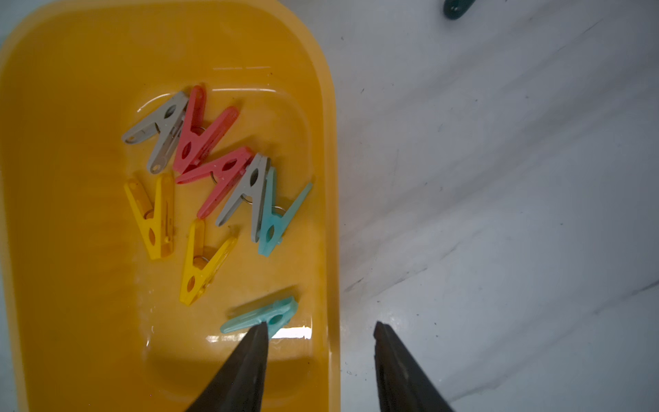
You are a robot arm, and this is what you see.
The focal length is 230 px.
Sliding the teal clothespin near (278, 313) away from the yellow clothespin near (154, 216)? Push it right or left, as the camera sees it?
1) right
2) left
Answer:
1)
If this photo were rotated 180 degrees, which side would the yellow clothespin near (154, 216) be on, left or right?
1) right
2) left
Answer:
1)
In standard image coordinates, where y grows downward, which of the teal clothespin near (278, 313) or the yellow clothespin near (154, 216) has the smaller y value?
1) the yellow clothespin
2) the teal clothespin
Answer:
1)
